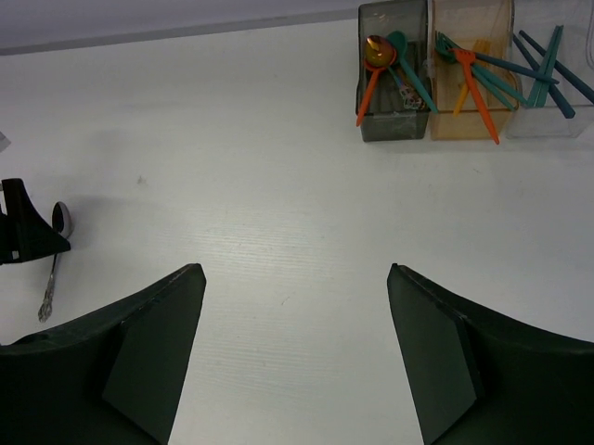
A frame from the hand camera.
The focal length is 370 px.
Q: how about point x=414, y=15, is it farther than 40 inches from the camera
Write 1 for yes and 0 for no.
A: 0
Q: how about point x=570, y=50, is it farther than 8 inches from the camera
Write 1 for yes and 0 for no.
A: 1
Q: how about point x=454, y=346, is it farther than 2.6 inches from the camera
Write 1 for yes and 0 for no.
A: 1
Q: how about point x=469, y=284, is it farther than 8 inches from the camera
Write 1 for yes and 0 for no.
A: 1
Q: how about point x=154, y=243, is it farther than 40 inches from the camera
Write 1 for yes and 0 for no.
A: 0
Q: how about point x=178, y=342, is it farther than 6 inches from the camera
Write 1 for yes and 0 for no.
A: 0
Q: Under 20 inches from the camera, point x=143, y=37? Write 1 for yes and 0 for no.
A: 0
